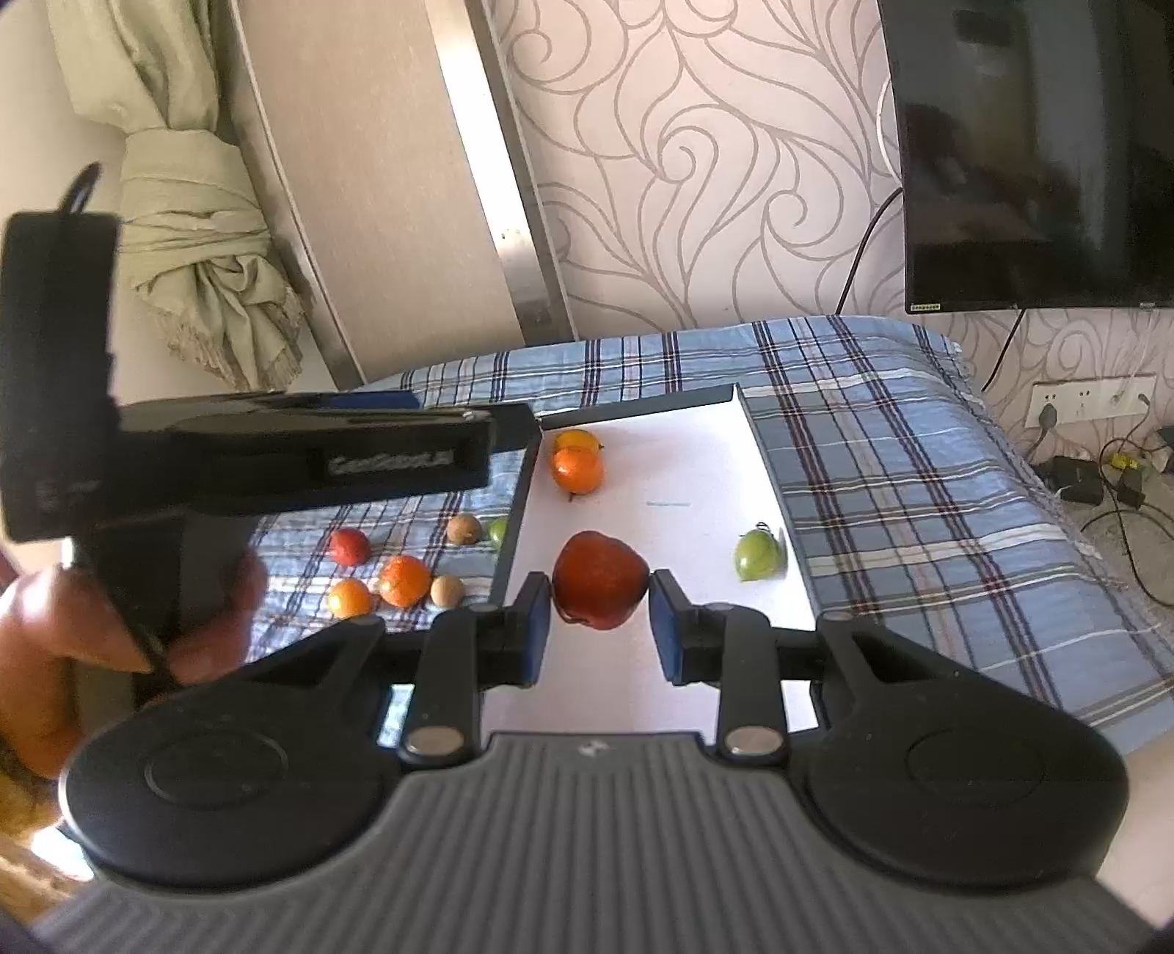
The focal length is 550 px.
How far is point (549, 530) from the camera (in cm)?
39.5
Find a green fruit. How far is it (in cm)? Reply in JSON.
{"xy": [756, 556], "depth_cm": 30.3}
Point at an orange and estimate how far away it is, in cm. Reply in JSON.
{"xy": [405, 579], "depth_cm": 35.7}
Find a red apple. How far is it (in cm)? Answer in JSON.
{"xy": [598, 590], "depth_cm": 13.5}
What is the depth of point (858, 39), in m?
0.463
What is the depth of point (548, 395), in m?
0.571
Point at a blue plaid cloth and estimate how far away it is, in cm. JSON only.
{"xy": [880, 456], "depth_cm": 38.1}
